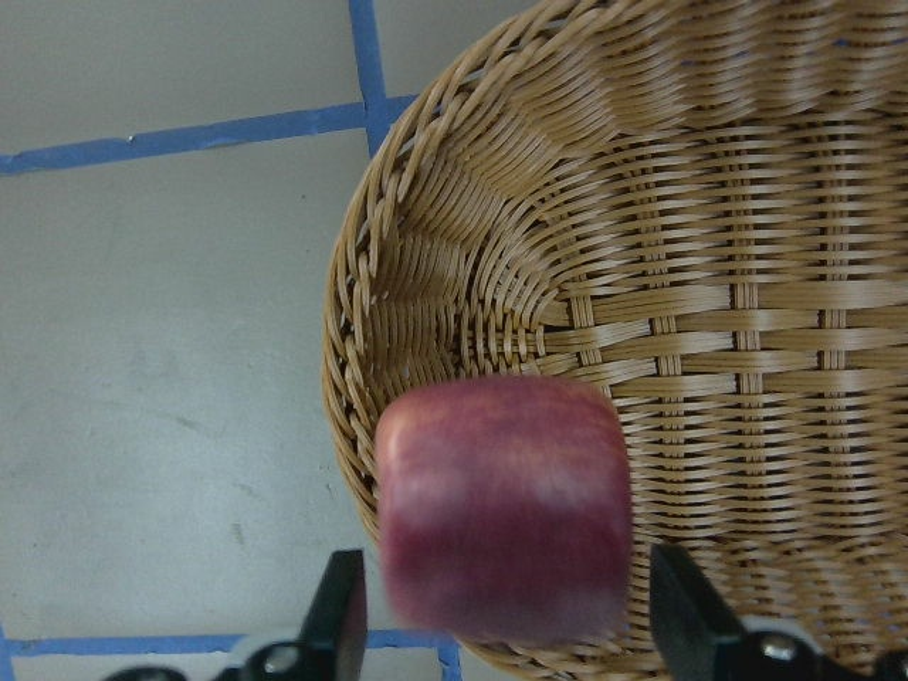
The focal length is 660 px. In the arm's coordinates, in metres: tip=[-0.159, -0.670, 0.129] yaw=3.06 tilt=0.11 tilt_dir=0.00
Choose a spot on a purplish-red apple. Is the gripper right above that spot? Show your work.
Purplish-red apple: at (504, 505)
Going straight down, the gripper lands at: (507, 549)
Error right in the picture ≈ -0.001 m
Error up in the picture ≈ 0.012 m
Picture right, in the arm's axes = (cos(yaw), sin(yaw)) = (cos(3.06), sin(3.06)) = (-0.997, 0.082)
Picture up, in the arm's axes = (-sin(yaw), cos(yaw)) = (-0.082, -0.997)
Move = error right * picture right + error up * picture up = -0.001 * (-0.997, 0.082) + 0.012 * (-0.082, -0.997) = (0.000, -0.012) m
New position = tip + move = (-0.159, -0.670) + (0.000, -0.012) = (-0.159, -0.682) m
Distance to move = sqrt(0.000^2 + (-0.012)^2) = 0.012 m
Lined up (within 0.02 m)? 0.012 < 0.02, so yes
